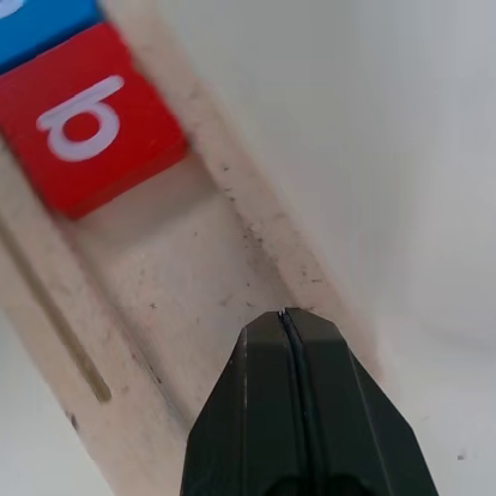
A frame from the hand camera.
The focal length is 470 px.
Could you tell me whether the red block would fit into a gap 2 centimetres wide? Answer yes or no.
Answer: No.
